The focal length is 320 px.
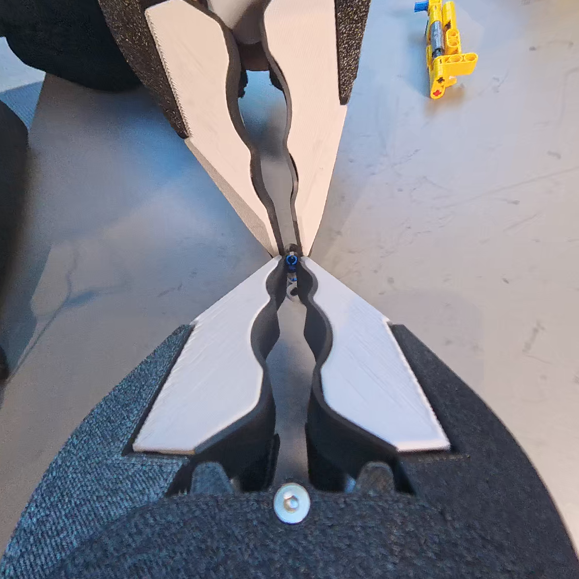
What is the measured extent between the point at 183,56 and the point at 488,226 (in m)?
0.156

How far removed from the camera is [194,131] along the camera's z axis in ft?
0.414

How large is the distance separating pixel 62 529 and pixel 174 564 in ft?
0.070

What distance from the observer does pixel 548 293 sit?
5.84 inches

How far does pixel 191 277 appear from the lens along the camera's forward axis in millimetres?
189

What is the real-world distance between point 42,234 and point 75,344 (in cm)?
8.9

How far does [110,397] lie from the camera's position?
74mm

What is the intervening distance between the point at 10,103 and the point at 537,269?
0.402 metres

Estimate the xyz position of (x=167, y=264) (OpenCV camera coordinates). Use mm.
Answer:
(-73, -15, 195)

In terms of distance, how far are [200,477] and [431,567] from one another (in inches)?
1.52

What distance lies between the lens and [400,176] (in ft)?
0.608

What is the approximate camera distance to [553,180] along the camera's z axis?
0.547 ft

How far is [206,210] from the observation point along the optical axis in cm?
20.3

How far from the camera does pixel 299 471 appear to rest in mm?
143

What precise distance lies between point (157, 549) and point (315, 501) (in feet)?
0.078

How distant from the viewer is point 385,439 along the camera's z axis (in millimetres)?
64

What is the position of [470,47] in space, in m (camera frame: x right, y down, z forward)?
(0.117, -0.156, 0.209)

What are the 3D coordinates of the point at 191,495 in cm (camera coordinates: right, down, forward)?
(-1.6, 3.4, 5.3)
